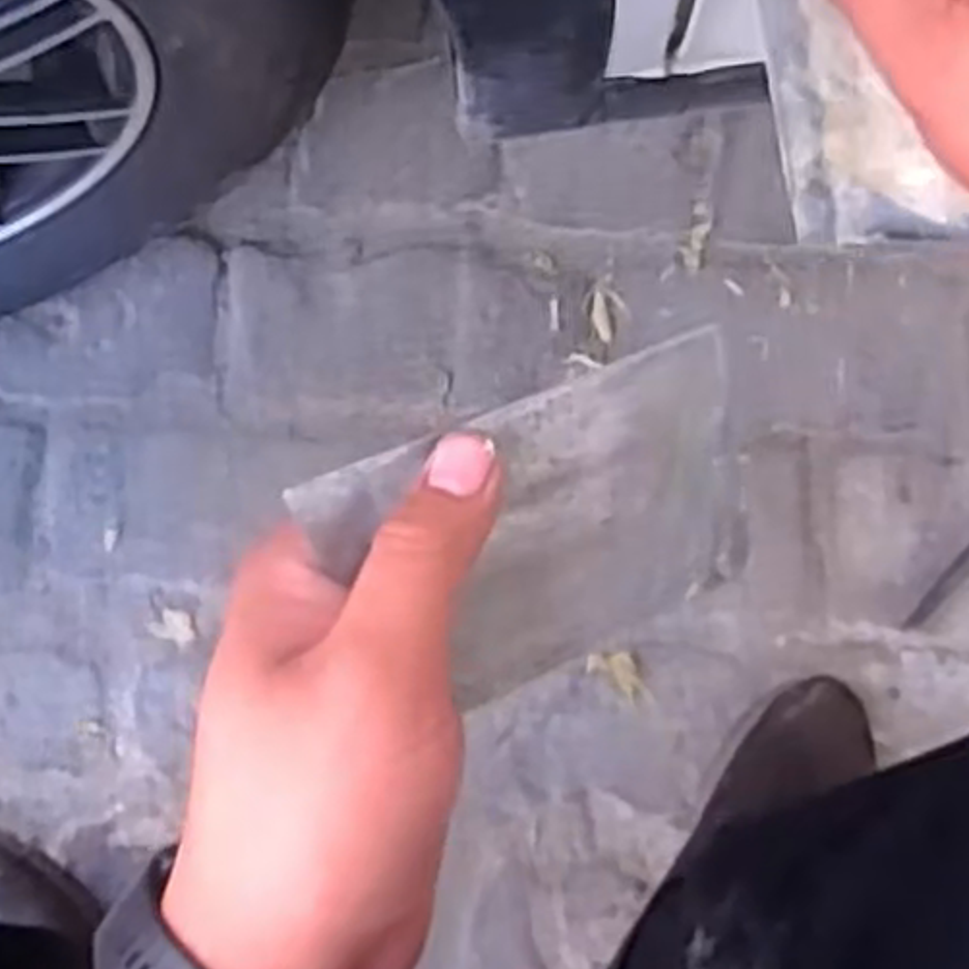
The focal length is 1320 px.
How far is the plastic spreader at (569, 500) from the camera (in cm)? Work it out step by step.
Endpoints: (292, 523), (726, 353)
Actual size ≈ 12.3 cm
Apparent size = √((726 − 292)² + (523 − 353)²) = 466 px
Distance = focal length × actual size / apparent size = 1320 × 12.3 / 466 = 34.8 cm
